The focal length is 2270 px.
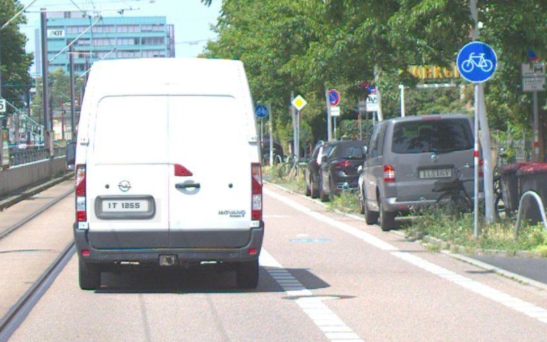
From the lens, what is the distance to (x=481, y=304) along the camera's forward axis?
22249mm

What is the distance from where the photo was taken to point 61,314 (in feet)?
68.8

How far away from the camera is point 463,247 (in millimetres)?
33193

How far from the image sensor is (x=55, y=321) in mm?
20079

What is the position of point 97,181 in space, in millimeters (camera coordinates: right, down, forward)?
(-1829, 109, 23527)

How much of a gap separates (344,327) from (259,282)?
5005 millimetres

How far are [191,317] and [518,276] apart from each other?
748 cm

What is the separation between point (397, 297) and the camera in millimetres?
23186

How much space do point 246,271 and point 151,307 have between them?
269cm

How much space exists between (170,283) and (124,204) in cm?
244

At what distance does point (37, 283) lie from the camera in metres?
25.6

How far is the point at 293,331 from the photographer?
751 inches

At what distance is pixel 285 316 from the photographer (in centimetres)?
2079

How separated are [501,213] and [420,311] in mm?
14439

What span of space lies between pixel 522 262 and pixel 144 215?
7.20 meters

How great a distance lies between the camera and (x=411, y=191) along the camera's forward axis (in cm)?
3936

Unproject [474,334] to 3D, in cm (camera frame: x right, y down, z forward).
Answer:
(165, 133, 1868)

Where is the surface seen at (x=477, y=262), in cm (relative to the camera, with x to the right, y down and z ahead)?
(266, 119, 2973)
